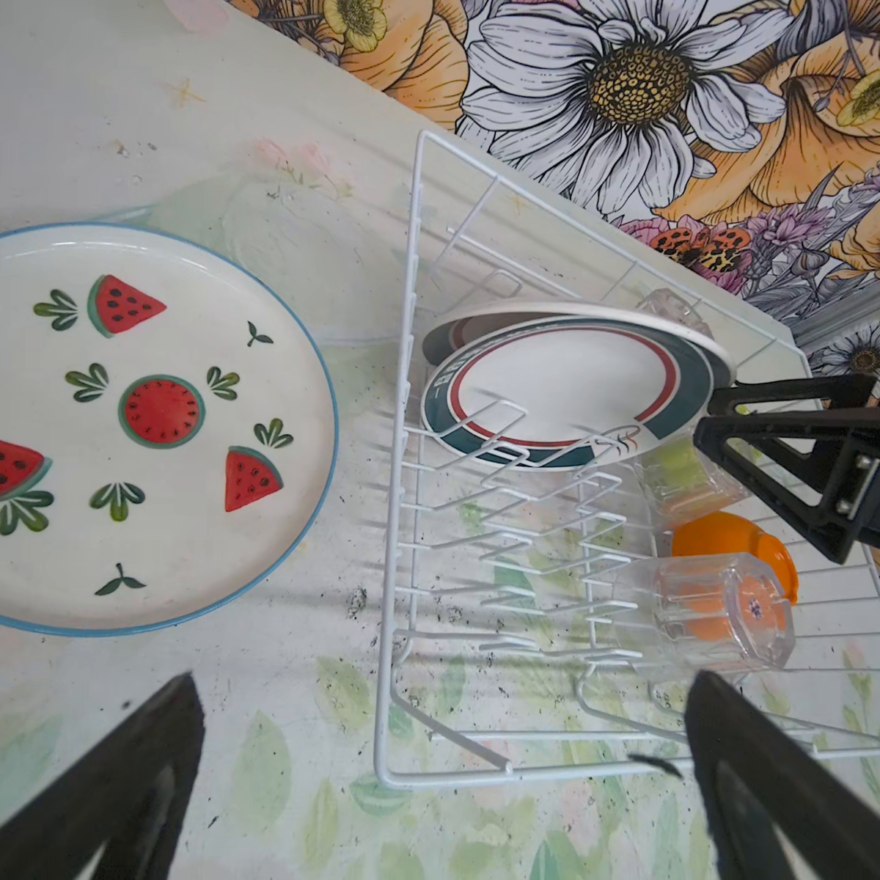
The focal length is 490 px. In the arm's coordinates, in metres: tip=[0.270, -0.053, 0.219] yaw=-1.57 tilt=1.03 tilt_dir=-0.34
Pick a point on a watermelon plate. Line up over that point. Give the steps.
Watermelon plate: at (85, 427)
Going straight down, the gripper lands at: (245, 704)
Error right in the image ~ -0.099 m
Error up in the image ~ 0.115 m
Image right, in the arm's axes = (cos(yaw), sin(yaw)) = (cos(-1.57), sin(-1.57)) = (0.001, -1.000)
Image up, in the arm's axes = (-sin(yaw), cos(yaw)) = (1.000, 0.001)
Move = error right * image right + error up * image up = -0.099 * (0.001, -1.000) + 0.115 * (1.000, 0.001) = (0.115, 0.099) m
Goal = tip + move = (0.270, -0.053) + (0.115, 0.099) = (0.385, 0.046) m
Length of the move = sqrt(0.115**2 + 0.099**2) = 0.152 m
Already lined up (within 0.02 m)? 0.152 >= 0.02, so no
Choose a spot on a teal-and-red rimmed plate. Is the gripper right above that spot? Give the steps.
Teal-and-red rimmed plate: at (569, 390)
Going straight down, the gripper lands at: (245, 704)
Error right in the image ~ 0.150 m
Error up in the image ~ 0.162 m
Image right, in the arm's axes = (cos(yaw), sin(yaw)) = (cos(-1.57), sin(-1.57)) = (0.001, -1.000)
Image up, in the arm's axes = (-sin(yaw), cos(yaw)) = (1.000, 0.001)
Move = error right * image right + error up * image up = 0.150 * (0.001, -1.000) + 0.162 * (1.000, 0.001) = (0.162, -0.150) m
Goal = tip + move = (0.270, -0.053) + (0.162, -0.150) = (0.432, -0.203) m
Length of the move = sqrt(0.162**2 + (-0.150)**2) = 0.221 m
Lined up (within 0.02 m)? 0.221 >= 0.02, so no
